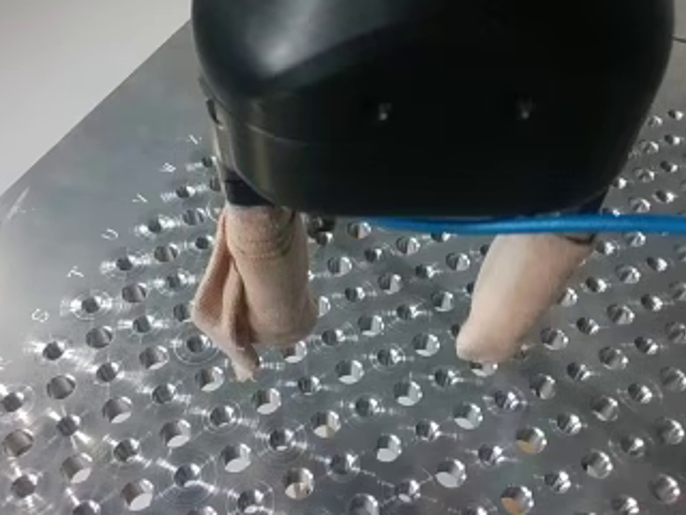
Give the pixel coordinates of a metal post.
Not in view.
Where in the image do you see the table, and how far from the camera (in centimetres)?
<584, 451>, 20 centimetres
